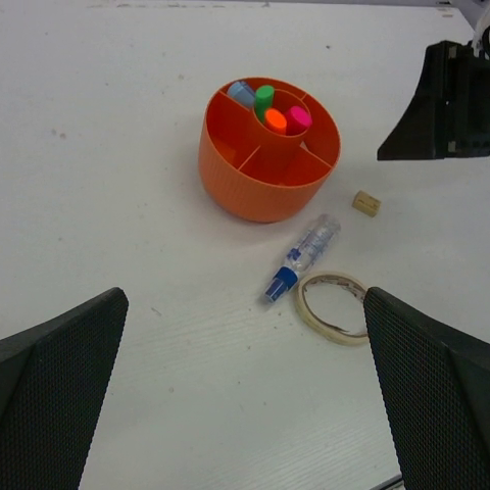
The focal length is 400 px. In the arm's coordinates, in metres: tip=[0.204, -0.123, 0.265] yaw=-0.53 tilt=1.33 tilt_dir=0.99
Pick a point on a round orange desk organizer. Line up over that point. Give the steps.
Round orange desk organizer: at (236, 174)
Going straight down, the gripper lands at: (185, 400)
Error right in the picture ≈ 0.024 m
Error up in the picture ≈ 0.196 m
Picture right, in the arm's axes = (cos(yaw), sin(yaw)) = (cos(-0.53), sin(-0.53)) = (0.863, -0.506)
Picture up, in the arm's axes = (-sin(yaw), cos(yaw)) = (0.506, 0.863)
Move = error right × picture right + error up × picture up = 0.024 × (0.863, -0.506) + 0.196 × (0.506, 0.863) = (0.120, 0.157) m
New position = tip + move = (0.204, -0.123) + (0.120, 0.157) = (0.324, 0.034) m
Length of the move = √(0.120² + 0.157²) = 0.198 m
Lined up already (within 0.02 m)? 0.198 ≥ 0.02, so no
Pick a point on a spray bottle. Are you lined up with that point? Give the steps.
Spray bottle: at (301, 259)
Going straight down, the gripper lands at: (185, 400)
Error right in the picture ≈ 0.113 m
Error up in the picture ≈ 0.149 m
Picture right, in the arm's axes = (cos(yaw), sin(yaw)) = (cos(-0.53), sin(-0.53)) = (0.863, -0.506)
Picture up, in the arm's axes = (-sin(yaw), cos(yaw)) = (0.506, 0.863)
Move = error right × picture right + error up × picture up = 0.113 × (0.863, -0.506) + 0.149 × (0.506, 0.863) = (0.173, 0.071) m
New position = tip + move = (0.204, -0.123) + (0.173, 0.071) = (0.377, -0.052) m
Length of the move = √(0.173² + 0.071²) = 0.187 m
Lined up (within 0.02 m)? 0.187 ≥ 0.02, so no
